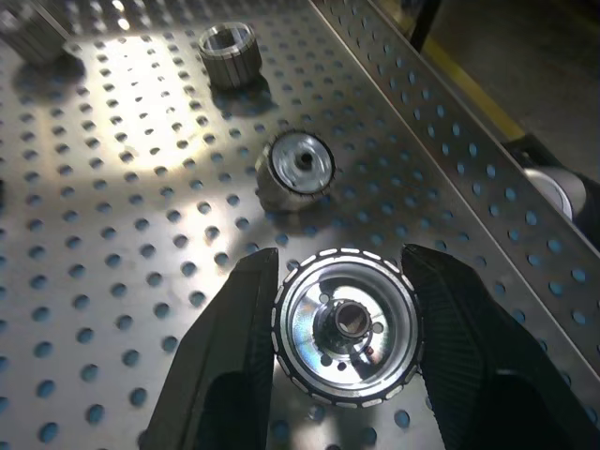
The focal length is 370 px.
Q: Using depth, how far is the spot at x=63, y=344 from the spot at x=574, y=188 (inches)? Format: JSON
A: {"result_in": 17.1}
Q: I want to know how far the spot at x=352, y=369 is from the camera. I need it in inches. Format: JSON
A: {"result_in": 3.6}
Q: Estimate depth: the spot at x=217, y=246. I need it in inches. Format: JSON
A: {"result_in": 6.7}
Q: Tell me if the spot at x=574, y=188 is farther away than the spot at x=63, y=344. Format: JSON
A: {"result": true}
